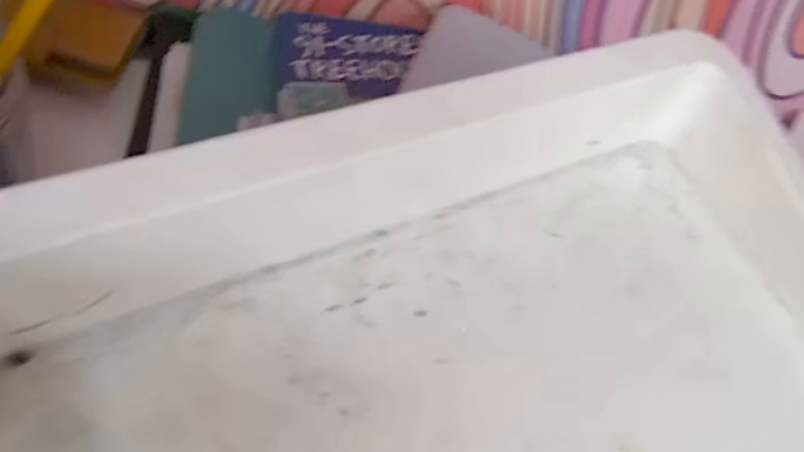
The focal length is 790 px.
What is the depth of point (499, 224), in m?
0.253
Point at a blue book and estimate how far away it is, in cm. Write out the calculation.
Position in the image: (338, 58)
Edge pixels: (276, 66), (409, 66)
Size in pixels = 409 - 276 = 133 px
Real size ≈ 9.1 cm
Depth = focal length · real size / size in pixels = 790 · 9.1 / 133 = 54.1 cm
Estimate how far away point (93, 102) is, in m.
0.518
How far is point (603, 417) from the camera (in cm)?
22.9
